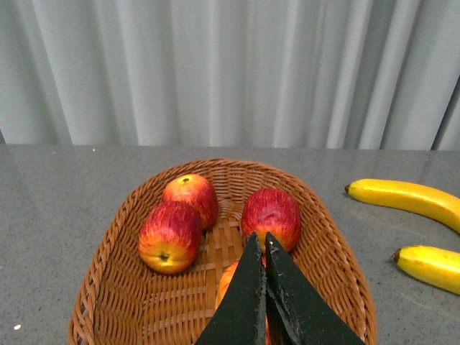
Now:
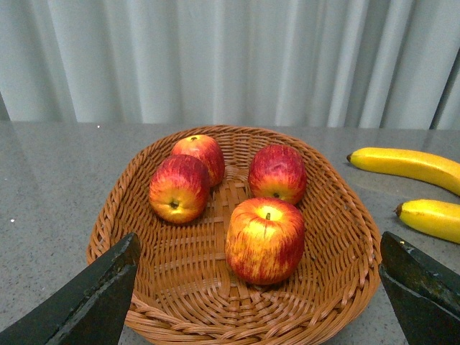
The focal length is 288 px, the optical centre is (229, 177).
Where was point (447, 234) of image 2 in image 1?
[446, 284]
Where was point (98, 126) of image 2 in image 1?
[94, 150]
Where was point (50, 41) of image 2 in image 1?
[44, 65]
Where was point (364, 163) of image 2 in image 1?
[362, 195]
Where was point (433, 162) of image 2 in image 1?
[433, 196]
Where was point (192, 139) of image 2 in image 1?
[184, 180]
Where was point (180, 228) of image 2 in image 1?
[170, 277]
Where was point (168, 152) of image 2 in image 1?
[161, 190]
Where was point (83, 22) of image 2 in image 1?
[77, 47]
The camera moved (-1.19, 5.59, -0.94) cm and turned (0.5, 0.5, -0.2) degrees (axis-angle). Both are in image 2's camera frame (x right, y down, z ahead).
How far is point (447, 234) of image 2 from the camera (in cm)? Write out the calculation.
In image 1: (446, 284)
Lens distortion: small
Corrected for the turn = (446, 284) rotated by (-0.5, -0.5, 0.2) degrees = (442, 287)
Shift in y = 287 - 234 = 53 px
Pixels from centre = 287 - 177 = 110 px
Depth = (focal length * move down - pixels from centre * move ahead) / shift = (288 * 5.59 - 110 * (-0.94)) / 53 = (1609.92 - (-103.4)) / 53 = 1713.32 / 53 = 32.3 cm
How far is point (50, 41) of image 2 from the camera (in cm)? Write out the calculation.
In image 1: (44, 65)
Lens distortion: small
Corrected for the turn = (44, 65) rotated by (-0.5, -0.5, 0.2) degrees = (41, 67)
Shift in y = 67 - 41 = 26 px
Pixels from centre = 67 - 177 = -110 px
Depth = (focal length * move down - pixels from centre * move ahead) / shift = (288 * 5.59 - (-110) * (-0.94)) / 26 = (1609.92 - 103.4) / 26 = 1506.52 / 26 = 57.9 cm
